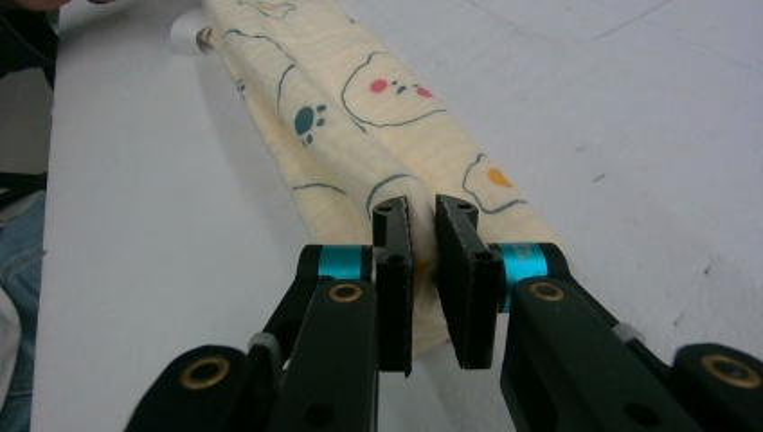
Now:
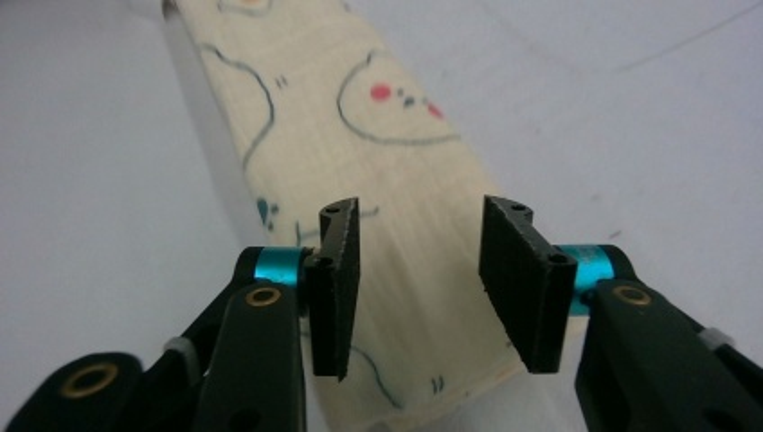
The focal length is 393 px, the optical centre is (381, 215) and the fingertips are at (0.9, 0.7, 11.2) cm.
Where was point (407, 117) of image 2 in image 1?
[399, 102]
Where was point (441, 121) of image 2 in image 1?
[432, 100]
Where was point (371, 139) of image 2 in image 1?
[369, 124]
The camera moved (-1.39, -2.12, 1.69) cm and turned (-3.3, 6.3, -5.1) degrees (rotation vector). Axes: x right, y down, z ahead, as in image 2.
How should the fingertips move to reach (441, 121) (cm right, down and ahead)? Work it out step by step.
Match in image 1: (432, 100)
Lens distortion: small
Corrected for the turn = (432, 100) rotated by (3.3, -6.3, 5.1) degrees = (400, 79)
Disparity in y = 79 - 121 = -42 px
Pixels from centre = 79 - 215 = -136 px
Depth = (focal length × move down - pixels from centre × move ahead) / disparity = (393 × (-2.12) - (-136) × 1.69) / (-42) = (-833.16 - (-229.84)) / (-42) = -603.32 / (-42) = 14.4 cm
Right of the camera = (x - centre x) × depth / focal length = (441 - 381) × 14.4 / 393 = 2.2 cm
Down from the camera = (y - centre y) × depth / focal length = (121 - 215) × 14.4 / 393 = -3.4 cm
From the fingertips = (right, down, depth) - fingertips = (2.2, -3.4, 14.4) - (0.9, 0.7, 11.2) = (1.3, -4.1, 3.2) cm
Would the fingertips close on that exact spot? no
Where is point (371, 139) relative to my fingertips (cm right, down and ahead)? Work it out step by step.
Match in image 1: (369, 124)
Lens distortion: small
Corrected for the turn = (369, 124) rotated by (3.3, -6.3, 5.1) degrees = (334, 96)
Disparity in y = 96 - 139 = -43 px
Pixels from centre = 96 - 215 = -119 px
Depth = (focal length × move down - pixels from centre × move ahead) / disparity = (393 × (-2.12) - (-119) × 1.69) / (-43) = (-833.16 - (-201.11)) / (-43) = -632.05 / (-43) = 14.7 cm
Right of the camera = (x - centre x) × depth / focal length = (371 - 381) × 14.7 / 393 = -0.4 cm
Down from the camera = (y - centre y) × depth / focal length = (139 - 215) × 14.7 / 393 = -2.8 cm
From the fingertips = (right, down, depth) - fingertips = (-0.4, -2.8, 14.7) - (0.9, 0.7, 11.2) = (-1.3, -3.5, 3.5) cm
Would the fingertips close on that exact spot? no
